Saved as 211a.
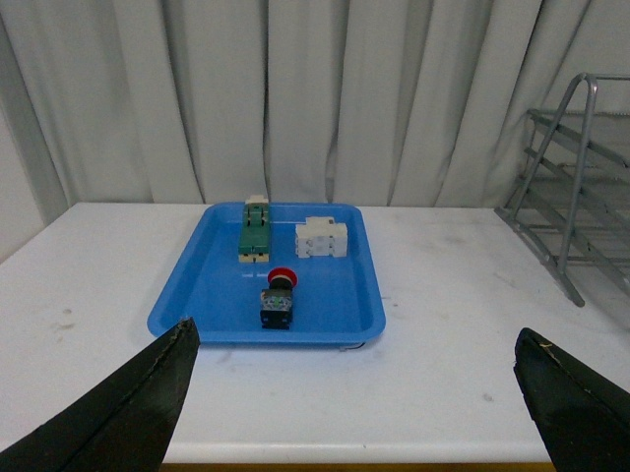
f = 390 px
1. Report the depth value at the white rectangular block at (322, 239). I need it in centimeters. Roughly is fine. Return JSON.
{"value_cm": 58}
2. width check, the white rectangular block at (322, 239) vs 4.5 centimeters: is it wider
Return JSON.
{"value": true}
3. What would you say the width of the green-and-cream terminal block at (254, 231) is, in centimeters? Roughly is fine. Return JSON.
{"value_cm": 4}
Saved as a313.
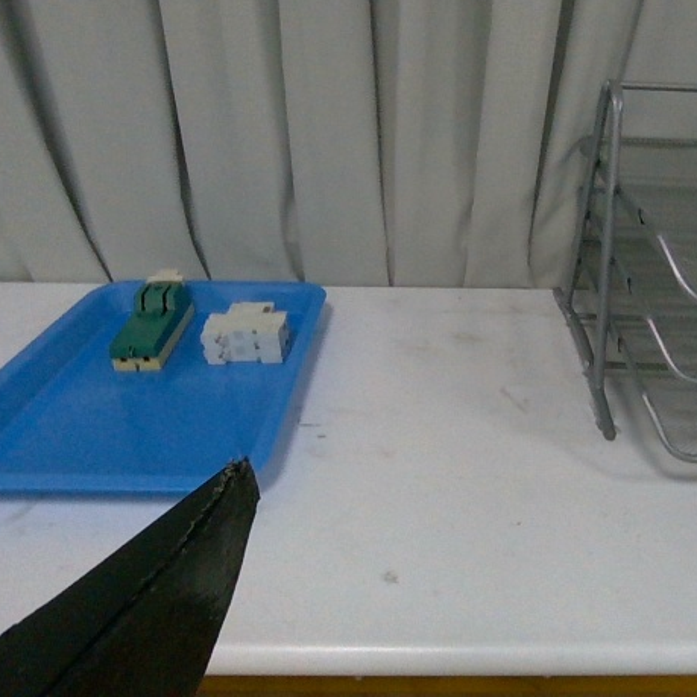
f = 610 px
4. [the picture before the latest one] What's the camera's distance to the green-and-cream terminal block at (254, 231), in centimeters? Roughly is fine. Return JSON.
{"value_cm": 61}
